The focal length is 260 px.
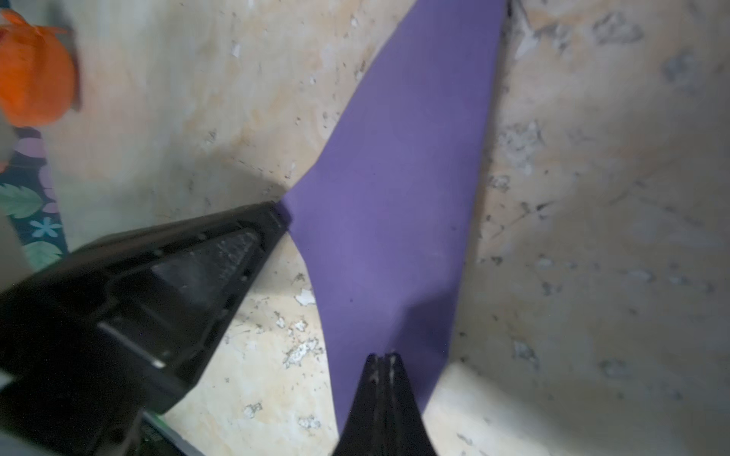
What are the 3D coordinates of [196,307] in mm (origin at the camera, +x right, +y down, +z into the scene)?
(-78, 34, 110)

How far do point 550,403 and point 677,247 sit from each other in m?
0.058

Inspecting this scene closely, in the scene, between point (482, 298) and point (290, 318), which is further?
point (290, 318)

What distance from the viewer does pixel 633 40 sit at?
0.212 feet

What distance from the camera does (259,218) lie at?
0.405ft

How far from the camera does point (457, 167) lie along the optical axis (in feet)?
0.293

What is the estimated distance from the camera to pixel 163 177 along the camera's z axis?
20.3 cm

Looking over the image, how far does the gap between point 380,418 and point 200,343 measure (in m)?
0.088

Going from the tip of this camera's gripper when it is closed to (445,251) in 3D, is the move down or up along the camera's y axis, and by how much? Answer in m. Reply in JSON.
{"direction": "up", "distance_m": 0.041}

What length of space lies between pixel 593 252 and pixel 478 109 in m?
0.053

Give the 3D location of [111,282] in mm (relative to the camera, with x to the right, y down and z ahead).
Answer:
(-91, 19, 88)

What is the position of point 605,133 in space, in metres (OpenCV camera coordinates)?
(0.063, -0.023, 0.070)

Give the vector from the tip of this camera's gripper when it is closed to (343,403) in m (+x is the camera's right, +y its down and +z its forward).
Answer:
(-0.017, 0.038, 0.039)

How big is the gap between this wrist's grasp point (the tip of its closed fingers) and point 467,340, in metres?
0.035

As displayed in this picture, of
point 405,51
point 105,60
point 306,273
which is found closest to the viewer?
point 405,51

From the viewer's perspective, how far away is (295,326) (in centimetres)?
14.6

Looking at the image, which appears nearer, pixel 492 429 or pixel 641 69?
pixel 641 69

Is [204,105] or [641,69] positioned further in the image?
[204,105]

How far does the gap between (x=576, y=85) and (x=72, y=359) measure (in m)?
0.174

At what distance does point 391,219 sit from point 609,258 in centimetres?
6.9

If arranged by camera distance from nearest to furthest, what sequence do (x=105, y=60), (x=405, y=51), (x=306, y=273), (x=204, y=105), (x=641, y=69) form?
1. (x=641, y=69)
2. (x=405, y=51)
3. (x=306, y=273)
4. (x=204, y=105)
5. (x=105, y=60)

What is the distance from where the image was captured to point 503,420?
95 mm

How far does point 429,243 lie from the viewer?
0.098m

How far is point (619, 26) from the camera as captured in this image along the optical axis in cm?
6.6

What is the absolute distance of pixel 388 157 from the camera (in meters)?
0.101

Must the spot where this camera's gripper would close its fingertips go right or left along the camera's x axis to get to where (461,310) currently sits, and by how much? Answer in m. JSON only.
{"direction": "right", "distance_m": 0.032}
